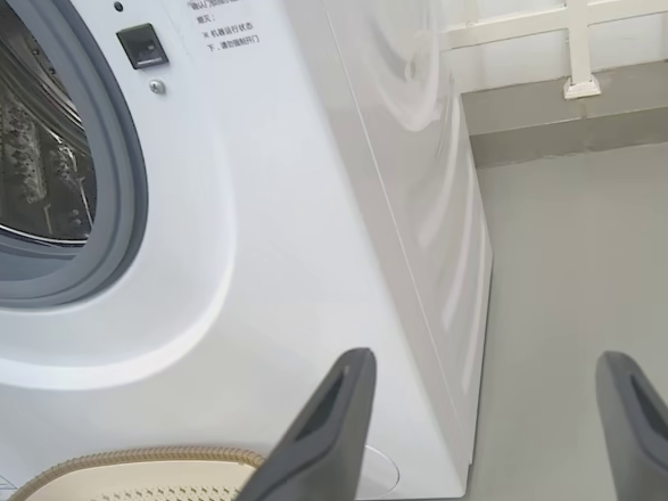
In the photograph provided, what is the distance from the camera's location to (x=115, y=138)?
382 mm

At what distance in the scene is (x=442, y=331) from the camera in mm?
485

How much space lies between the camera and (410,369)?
41.5 cm

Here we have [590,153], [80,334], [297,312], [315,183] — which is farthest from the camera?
[590,153]

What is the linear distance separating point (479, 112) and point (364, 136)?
81.4cm

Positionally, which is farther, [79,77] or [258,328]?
[258,328]

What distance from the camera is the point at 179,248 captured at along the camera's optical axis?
1.391 ft

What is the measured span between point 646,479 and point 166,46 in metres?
0.33

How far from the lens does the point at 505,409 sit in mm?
592

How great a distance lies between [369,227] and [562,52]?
90.8cm

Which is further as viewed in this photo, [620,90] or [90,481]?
[620,90]

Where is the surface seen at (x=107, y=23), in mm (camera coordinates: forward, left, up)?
(340, 118, 122)

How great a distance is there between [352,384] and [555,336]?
0.62 meters

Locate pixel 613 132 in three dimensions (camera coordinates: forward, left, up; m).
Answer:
(0.959, -0.504, 0.219)

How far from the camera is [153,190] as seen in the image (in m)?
0.40

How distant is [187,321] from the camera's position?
0.46 metres

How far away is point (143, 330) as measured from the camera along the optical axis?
1.599 ft

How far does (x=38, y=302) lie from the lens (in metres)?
0.50

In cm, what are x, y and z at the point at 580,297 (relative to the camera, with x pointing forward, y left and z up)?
(68.9, -31.8, -6.1)

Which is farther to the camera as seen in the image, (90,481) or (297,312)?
(90,481)

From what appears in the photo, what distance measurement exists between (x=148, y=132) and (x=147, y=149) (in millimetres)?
12

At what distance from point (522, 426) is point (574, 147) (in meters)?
0.62

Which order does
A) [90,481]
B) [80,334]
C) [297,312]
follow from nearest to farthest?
[297,312] < [80,334] < [90,481]
